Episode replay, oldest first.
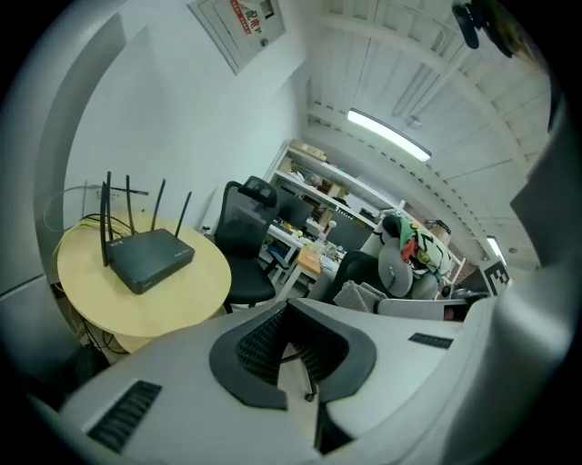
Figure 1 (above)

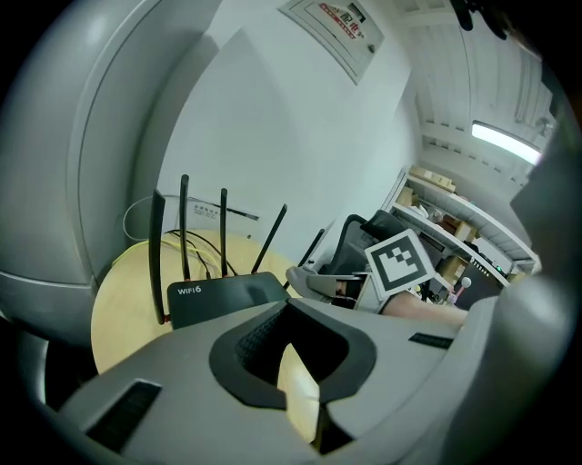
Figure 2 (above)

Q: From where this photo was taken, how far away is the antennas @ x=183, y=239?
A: 17.9 cm
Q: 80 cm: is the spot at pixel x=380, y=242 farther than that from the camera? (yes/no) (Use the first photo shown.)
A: no
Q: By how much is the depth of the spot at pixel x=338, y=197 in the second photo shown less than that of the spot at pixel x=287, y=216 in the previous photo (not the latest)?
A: 107.5 cm
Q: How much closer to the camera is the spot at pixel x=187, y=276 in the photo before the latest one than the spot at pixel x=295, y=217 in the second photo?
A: 33.7 cm
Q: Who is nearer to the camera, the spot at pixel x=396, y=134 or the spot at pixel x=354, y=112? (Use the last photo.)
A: the spot at pixel x=354, y=112
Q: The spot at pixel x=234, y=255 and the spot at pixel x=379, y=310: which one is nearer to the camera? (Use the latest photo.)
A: the spot at pixel x=379, y=310
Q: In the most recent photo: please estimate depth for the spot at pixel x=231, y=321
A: 6.9 cm
